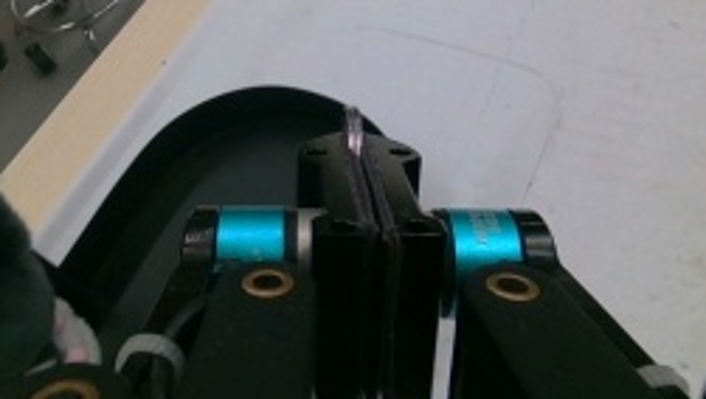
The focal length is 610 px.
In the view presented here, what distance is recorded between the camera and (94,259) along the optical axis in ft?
1.023

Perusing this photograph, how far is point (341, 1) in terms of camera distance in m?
0.391

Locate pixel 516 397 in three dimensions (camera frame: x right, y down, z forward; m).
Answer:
(0.015, 0.019, 0.061)

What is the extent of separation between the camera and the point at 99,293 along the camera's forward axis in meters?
0.312

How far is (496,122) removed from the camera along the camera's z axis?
33.4 centimetres

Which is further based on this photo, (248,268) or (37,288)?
(37,288)

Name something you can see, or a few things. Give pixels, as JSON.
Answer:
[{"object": "thin metal ring", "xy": [353, 127]}]

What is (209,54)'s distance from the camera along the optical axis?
1.261ft

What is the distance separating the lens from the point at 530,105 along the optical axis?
337mm

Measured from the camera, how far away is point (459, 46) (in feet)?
1.187

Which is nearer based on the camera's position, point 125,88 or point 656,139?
point 656,139

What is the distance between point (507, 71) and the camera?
34.9 cm

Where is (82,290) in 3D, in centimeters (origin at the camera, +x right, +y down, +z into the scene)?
(-13.9, 4.7, 30.5)

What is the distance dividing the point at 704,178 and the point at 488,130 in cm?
10.2

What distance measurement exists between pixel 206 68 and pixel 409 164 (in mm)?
303

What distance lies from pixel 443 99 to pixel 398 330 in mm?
276

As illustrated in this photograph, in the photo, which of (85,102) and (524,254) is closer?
(524,254)

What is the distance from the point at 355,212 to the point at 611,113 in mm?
279
